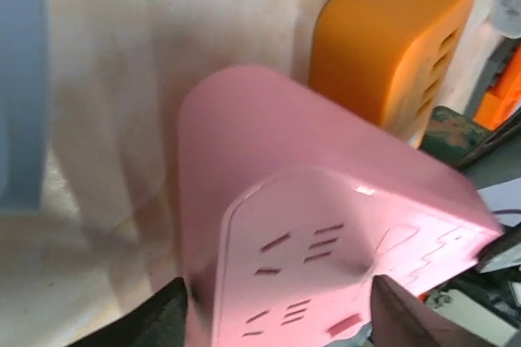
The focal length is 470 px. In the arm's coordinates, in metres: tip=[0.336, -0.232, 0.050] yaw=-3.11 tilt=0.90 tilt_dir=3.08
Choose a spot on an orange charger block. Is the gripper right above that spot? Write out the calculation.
Orange charger block: pixel (391, 22)
Spot straight below the gripper: (282, 286)
Offset right in the image ≈ 0.065 m
Offset up in the image ≈ 0.056 m
Image right, in the arm's axes = (cos(yaw), sin(yaw)) = (cos(-3.11), sin(-3.11)) = (-1.000, -0.032)
Image up, in the arm's axes = (-sin(yaw), cos(yaw)) = (0.032, -1.000)
Move = offset right × image right + offset up × image up = 0.065 × (-1.000, -0.032) + 0.056 × (0.032, -1.000) = (-0.063, -0.058) m
Target = tip + move = (0.336, -0.232) + (-0.063, -0.058) = (0.273, -0.290) m
Length of the move = √((-0.063)² + (-0.058)²) = 0.086 m
Lined up (within 0.02 m)? 0.086 ≥ 0.02, so no
